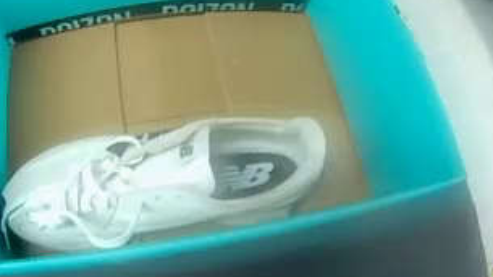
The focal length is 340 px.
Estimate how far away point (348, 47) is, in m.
0.35
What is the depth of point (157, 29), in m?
0.38
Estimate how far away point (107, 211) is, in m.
0.25
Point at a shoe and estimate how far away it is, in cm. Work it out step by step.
Location: (97, 191)
Edge pixels: (156, 134), (170, 227)
Size in pixels = sqrt((170 - 156)^2 + (227 - 134)^2) = 94 px
Real size: about 7.1 cm
Distance = focal length * real size / size in pixels = 340 * 7.1 / 94 = 25.7 cm
